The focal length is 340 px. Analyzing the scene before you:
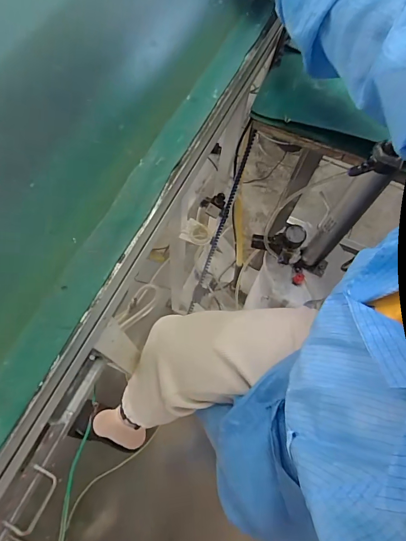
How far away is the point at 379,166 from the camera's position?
438 mm

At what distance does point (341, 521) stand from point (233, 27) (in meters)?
0.597

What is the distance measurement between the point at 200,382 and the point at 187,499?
77.1 cm

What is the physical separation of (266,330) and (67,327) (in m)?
0.307

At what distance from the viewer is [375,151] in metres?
0.435

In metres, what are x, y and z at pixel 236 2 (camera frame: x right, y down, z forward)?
(0.053, -0.417, 0.523)

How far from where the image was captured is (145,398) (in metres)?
0.600

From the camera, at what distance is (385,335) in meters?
0.225

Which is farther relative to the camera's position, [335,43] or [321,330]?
[335,43]

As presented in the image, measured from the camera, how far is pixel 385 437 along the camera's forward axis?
0.642 ft

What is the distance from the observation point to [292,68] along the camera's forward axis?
547 mm

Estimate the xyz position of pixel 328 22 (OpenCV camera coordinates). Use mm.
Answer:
(154, -305, 414)

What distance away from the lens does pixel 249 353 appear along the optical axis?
499 mm

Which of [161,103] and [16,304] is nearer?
[16,304]

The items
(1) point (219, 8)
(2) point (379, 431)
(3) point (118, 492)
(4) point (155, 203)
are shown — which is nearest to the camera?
(2) point (379, 431)

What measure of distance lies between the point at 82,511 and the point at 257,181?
1220mm

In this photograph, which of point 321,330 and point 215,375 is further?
point 215,375

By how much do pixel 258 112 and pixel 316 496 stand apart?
0.480m

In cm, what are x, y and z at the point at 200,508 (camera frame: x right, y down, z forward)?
(-0.8, 73.8, 104.3)

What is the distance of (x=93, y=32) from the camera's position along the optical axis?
473mm

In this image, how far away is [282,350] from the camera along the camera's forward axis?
49.2 cm

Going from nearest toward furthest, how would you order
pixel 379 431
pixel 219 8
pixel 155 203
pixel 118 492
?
pixel 379 431
pixel 155 203
pixel 219 8
pixel 118 492

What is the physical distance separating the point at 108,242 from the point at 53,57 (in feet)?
0.951
